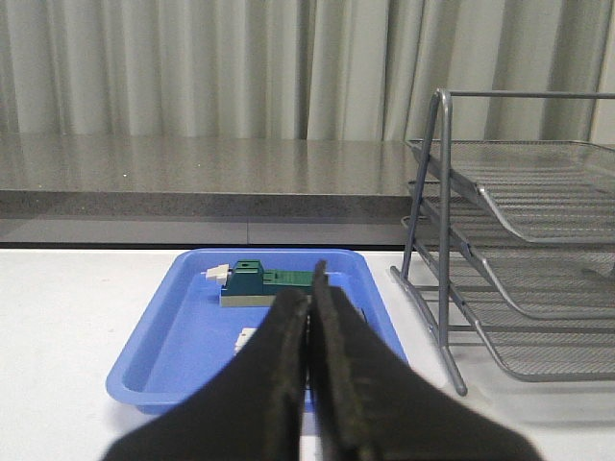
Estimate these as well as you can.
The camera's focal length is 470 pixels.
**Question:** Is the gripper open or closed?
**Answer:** It looks closed

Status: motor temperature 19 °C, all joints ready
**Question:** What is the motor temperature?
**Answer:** The motor temperature is 19 °C.

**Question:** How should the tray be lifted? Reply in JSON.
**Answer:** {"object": "tray", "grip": "by the rim on opposite sides", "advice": "keep it level so the contents don't slide"}

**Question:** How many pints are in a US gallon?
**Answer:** 8 pints

**Question:** Depth estimate for the spot at pixel <458, 134>, please. Use cm. Format: JSON
**Answer:** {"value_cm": 131.3}

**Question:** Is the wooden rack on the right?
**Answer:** The rack is on the right, but it looks like metal wire, not wood.

